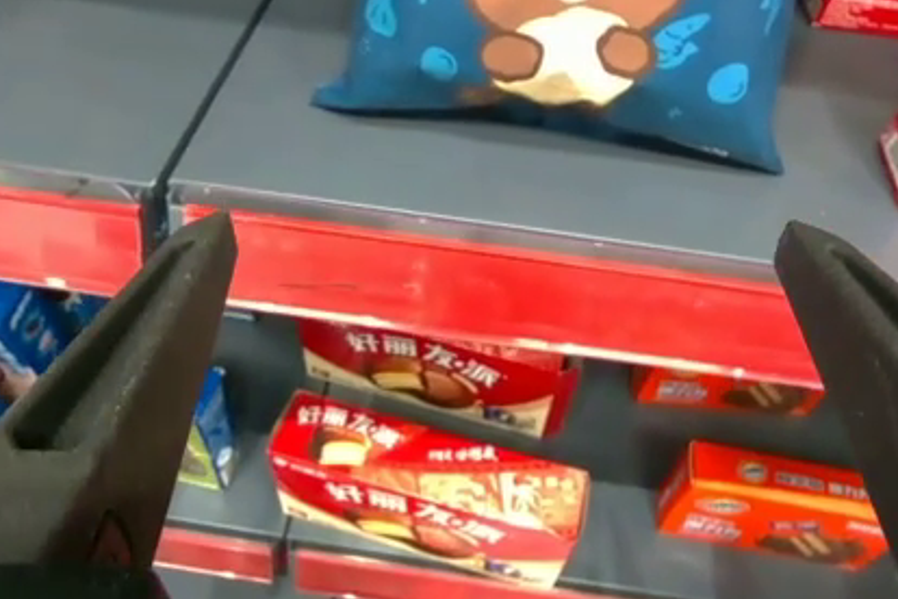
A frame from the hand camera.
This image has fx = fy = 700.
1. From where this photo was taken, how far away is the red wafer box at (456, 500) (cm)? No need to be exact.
About 53 cm
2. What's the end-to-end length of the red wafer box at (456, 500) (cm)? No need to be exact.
About 24 cm
